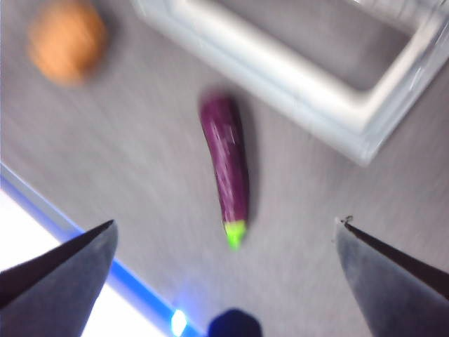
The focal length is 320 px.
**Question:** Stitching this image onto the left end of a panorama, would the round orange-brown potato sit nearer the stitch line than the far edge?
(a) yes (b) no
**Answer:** b

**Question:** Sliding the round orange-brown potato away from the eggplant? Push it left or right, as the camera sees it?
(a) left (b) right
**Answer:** a

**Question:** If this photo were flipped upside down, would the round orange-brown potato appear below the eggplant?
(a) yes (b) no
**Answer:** a

